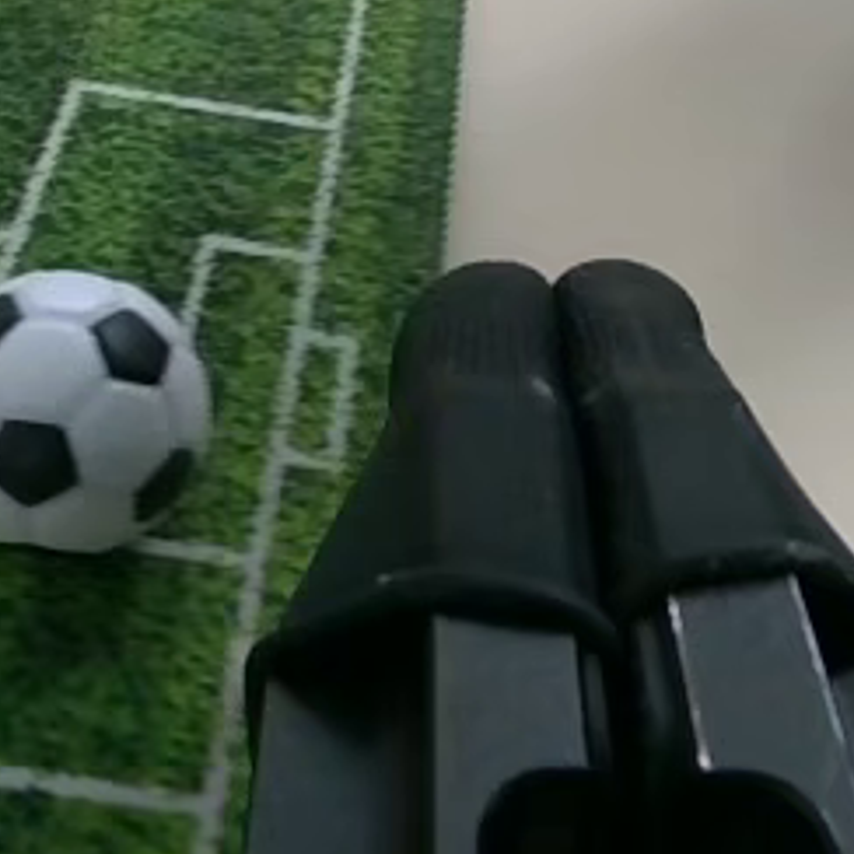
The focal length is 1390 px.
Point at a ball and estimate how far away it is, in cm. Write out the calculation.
Pixel: (64, 414)
Endpoints: (40, 549), (86, 273)
Apparent size = sqrt((86 - 40)^2 + (549 - 273)^2) = 280 px
Real size: about 2.3 cm
Distance from the camera = focal length * real size / apparent size = 1390 * 2.3 / 280 = 11.4 cm
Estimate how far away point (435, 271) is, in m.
0.150
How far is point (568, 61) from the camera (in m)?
0.180
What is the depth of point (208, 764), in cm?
10.9
